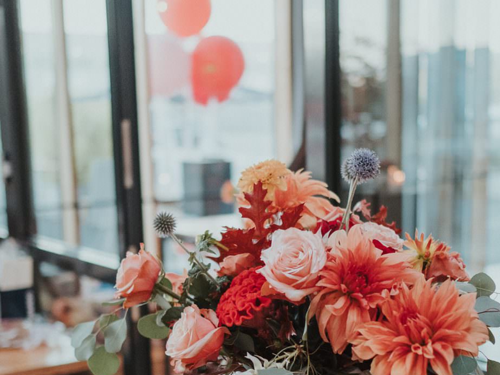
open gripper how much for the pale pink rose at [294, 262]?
The breadth of the pale pink rose at [294, 262] is about 7.2 cm.
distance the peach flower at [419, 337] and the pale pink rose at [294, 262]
Measured point to point, the peach flower at [419, 337] and the pale pink rose at [294, 262] are 15.0 cm apart.
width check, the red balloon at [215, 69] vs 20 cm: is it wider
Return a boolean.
True
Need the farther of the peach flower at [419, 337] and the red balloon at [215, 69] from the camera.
Of the peach flower at [419, 337] and the red balloon at [215, 69], the camera is farther from the red balloon.
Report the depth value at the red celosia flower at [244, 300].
The distance between the lens and the red celosia flower at [244, 300] is 121.1 cm.
